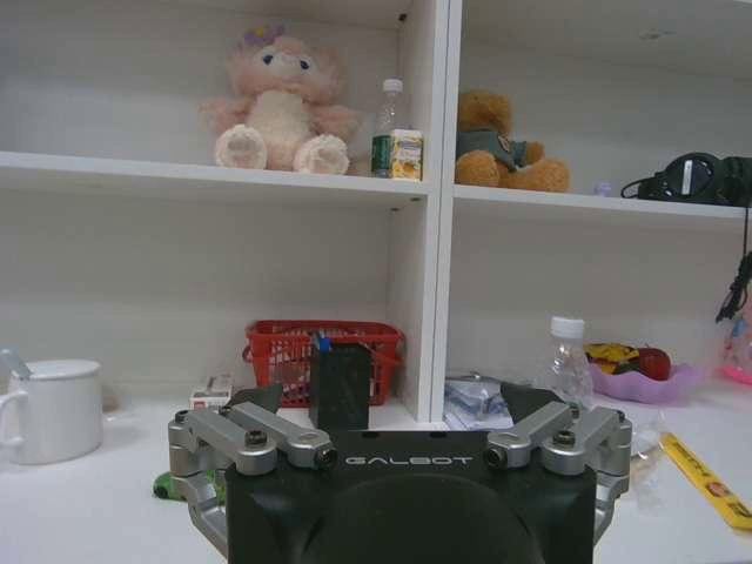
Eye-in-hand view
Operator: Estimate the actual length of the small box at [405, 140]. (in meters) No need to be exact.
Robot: 0.07 m
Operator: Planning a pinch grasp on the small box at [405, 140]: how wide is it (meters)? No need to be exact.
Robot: 0.05 m
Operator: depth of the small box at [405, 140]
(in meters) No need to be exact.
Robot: 0.68 m
